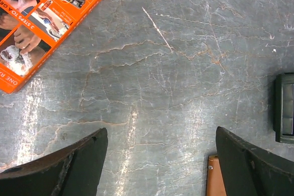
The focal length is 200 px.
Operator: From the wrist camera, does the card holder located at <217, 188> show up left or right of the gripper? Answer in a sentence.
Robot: From the hand's current position, the card holder located at <217, 188> is to the right.
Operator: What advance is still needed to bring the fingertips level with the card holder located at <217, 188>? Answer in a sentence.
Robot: The card holder located at <217, 188> lies ahead of the gripper tips, along the gripper axis, by 2.6 centimetres.
